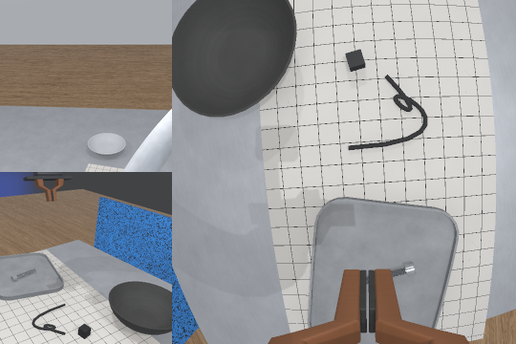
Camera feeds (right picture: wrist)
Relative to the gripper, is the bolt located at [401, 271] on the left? no
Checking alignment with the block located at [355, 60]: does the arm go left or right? left
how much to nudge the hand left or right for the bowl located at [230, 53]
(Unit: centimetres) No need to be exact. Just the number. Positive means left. +19
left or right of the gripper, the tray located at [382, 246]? right
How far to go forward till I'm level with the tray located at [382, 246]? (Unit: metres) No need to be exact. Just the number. 0.22
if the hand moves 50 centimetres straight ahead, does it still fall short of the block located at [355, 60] no
